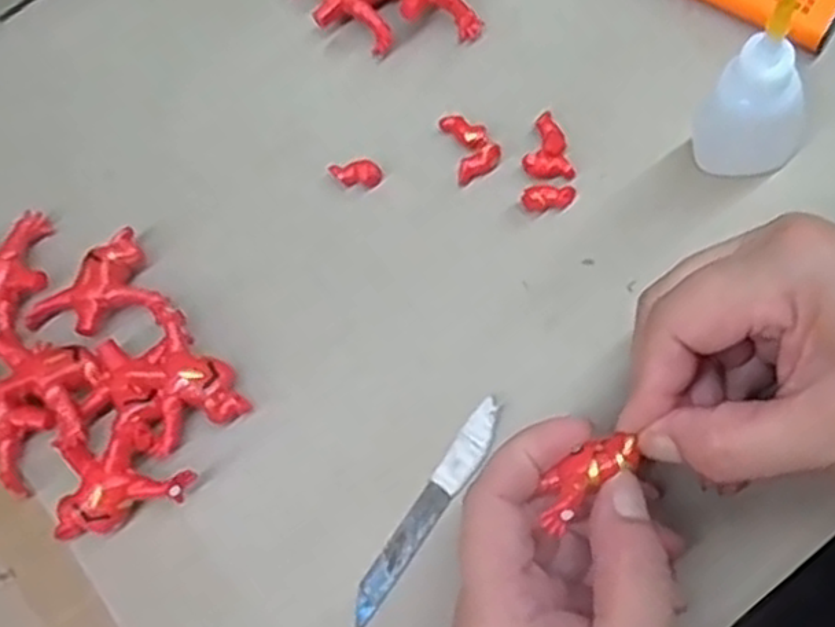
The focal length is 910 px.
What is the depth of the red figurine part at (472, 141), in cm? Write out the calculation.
Edge pixels: (444, 115), (468, 184)
True span ≈ 2.6 cm
Span in the image = √((468 − 444)² + (184 − 115)²) = 73 px
Depth = focal length × true span ÷ span in the image = 910 × 2.6 ÷ 73 = 32.4 cm
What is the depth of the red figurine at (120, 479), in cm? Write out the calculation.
Edge pixels: (54, 535), (195, 473)
True span ≈ 5.0 cm
Span in the image = √((195 − 54)² + (535 − 473)²) = 154 px
Depth = focal length × true span ÷ span in the image = 910 × 5.0 ÷ 154 = 29.5 cm
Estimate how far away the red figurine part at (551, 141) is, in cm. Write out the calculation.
Edge pixels: (549, 111), (549, 180)
True span ≈ 2.5 cm
Span in the image = 180 − 111 = 69 px
Depth = focal length × true span ÷ span in the image = 910 × 2.5 ÷ 69 = 33.0 cm
